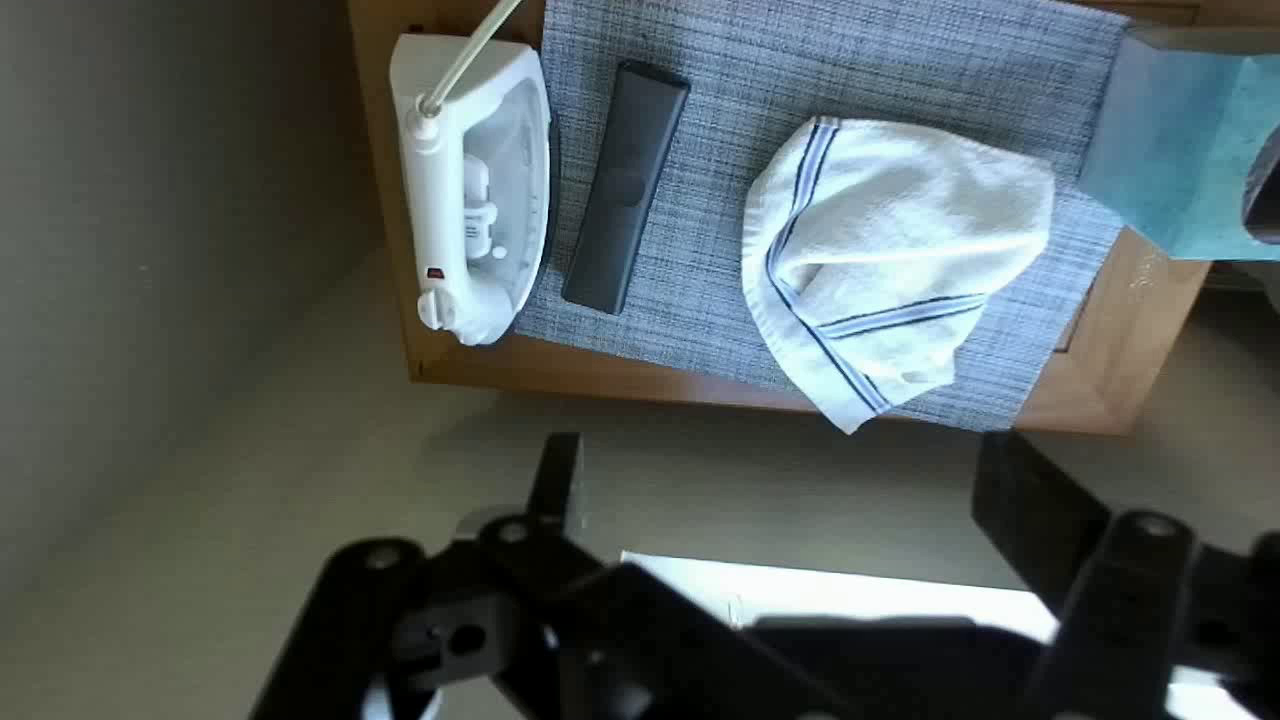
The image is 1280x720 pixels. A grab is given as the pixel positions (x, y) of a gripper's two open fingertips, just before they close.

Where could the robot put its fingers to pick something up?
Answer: [[581, 178], [665, 204]]

